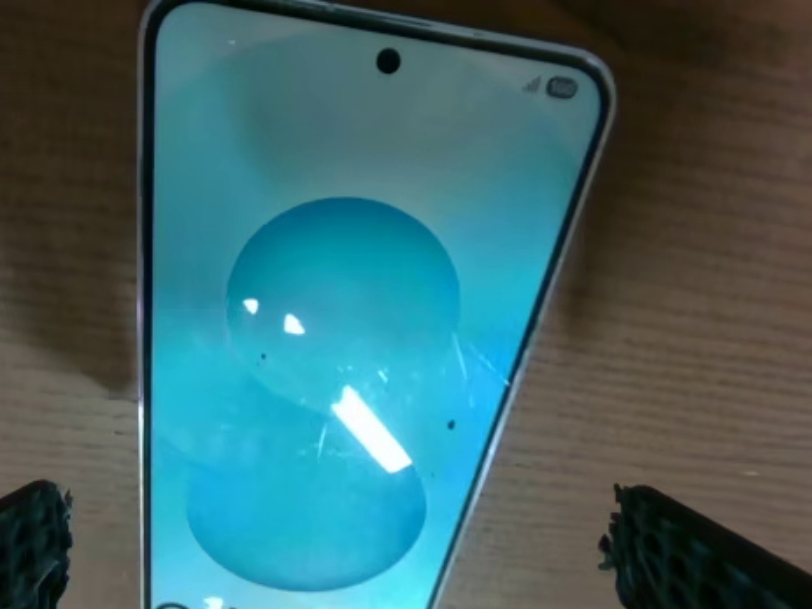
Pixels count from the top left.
approach-axis distance from fingertips to the phone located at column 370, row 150	1.9 cm
lateral gap from the jaws to the phone	right by 0.6 cm
Hand cam up/down from the tool axis for the phone	up
